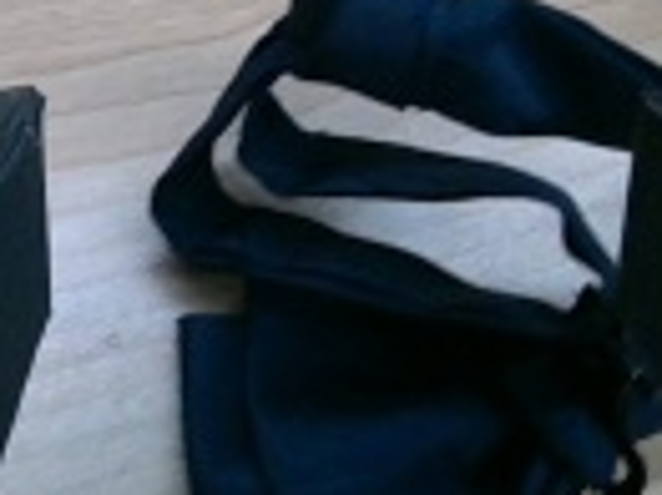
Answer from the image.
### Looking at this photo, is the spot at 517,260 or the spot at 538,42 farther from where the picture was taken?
the spot at 517,260

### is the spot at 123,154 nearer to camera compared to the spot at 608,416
no

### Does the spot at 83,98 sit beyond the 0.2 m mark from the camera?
no

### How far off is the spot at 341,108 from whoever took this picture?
0.169 m

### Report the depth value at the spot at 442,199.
0.154 m

